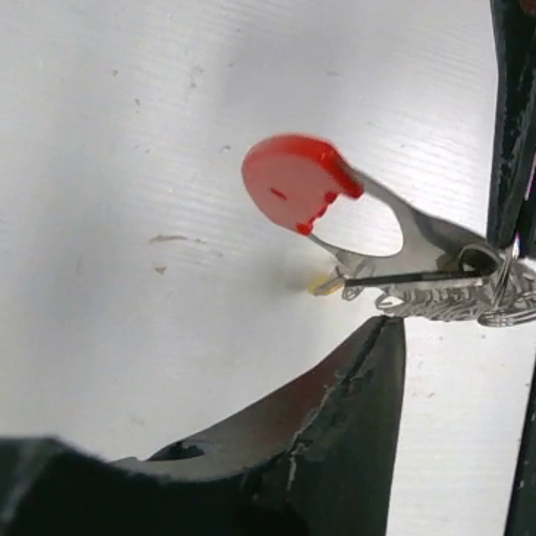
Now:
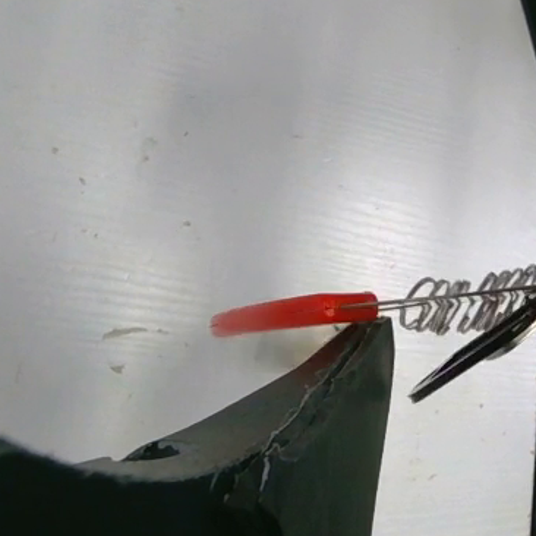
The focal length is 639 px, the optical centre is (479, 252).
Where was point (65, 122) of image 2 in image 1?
[124, 47]
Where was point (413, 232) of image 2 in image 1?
[435, 171]
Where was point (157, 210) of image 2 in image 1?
[201, 133]
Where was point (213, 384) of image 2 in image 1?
[241, 292]
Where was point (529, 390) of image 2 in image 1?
[532, 328]
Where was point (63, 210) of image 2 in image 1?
[120, 127]
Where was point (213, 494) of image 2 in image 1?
on the gripper
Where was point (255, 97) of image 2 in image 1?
[295, 33]
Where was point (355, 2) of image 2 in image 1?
out of view
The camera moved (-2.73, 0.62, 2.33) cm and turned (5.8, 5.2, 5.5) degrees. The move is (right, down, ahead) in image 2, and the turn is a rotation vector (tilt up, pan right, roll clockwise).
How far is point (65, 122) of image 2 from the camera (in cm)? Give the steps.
Match in image 1: (124, 47)
Lens distortion: too large to triangulate
Estimated depth: about 28.1 cm
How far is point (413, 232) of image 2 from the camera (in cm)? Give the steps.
Match in image 1: (435, 171)
Lens distortion: small
Without the rotation = (435, 171) rotated by (-5.8, -5.2, -5.5) degrees = (372, 243)
Disparity in x = 372 - 413 = -41 px
Pixels from centre = 372 - 479 = -107 px
Depth = (focal length * move right - pixels from centre * move ahead) / disparity = (639 * (-2.73) - (-107) * 2.33) / (-41) = (-1744.47 - (-249.31)) / (-41) = -1495.16 / (-41) = 36.5 cm
